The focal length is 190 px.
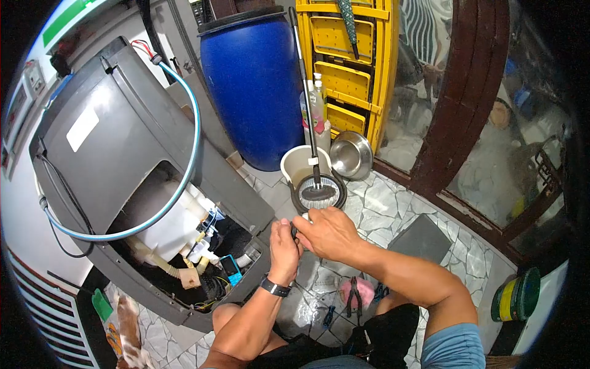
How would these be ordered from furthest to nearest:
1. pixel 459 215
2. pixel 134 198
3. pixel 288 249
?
pixel 459 215
pixel 134 198
pixel 288 249

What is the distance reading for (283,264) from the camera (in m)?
0.34

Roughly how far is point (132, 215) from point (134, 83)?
36.5cm

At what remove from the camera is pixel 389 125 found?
127.9cm

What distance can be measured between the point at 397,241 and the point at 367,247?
71.3 cm

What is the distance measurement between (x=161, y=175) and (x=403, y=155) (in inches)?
51.69

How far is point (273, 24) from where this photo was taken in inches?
23.48

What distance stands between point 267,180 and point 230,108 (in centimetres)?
53.9

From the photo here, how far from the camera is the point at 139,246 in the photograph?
0.39m

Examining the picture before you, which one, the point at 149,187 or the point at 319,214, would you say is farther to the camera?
the point at 149,187

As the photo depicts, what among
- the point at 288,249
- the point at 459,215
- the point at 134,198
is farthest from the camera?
the point at 459,215

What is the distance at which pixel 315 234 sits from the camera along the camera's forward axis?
1.096 feet

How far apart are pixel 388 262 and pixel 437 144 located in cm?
76.4

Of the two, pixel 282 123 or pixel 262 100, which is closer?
pixel 262 100

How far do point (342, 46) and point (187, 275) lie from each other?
3.591 feet

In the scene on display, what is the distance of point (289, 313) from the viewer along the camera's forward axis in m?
0.73

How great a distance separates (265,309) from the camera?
307mm

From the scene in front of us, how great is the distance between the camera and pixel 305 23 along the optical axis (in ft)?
2.15

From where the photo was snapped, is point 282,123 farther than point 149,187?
Yes

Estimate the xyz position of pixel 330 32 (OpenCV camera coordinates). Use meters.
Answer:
(0.186, -0.680, 0.650)

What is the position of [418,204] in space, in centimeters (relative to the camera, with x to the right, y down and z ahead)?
(77.8, 13.5, 94.4)

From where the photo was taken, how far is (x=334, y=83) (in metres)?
0.87

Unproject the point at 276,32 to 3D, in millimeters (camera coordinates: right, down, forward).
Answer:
(-59, -638, 620)
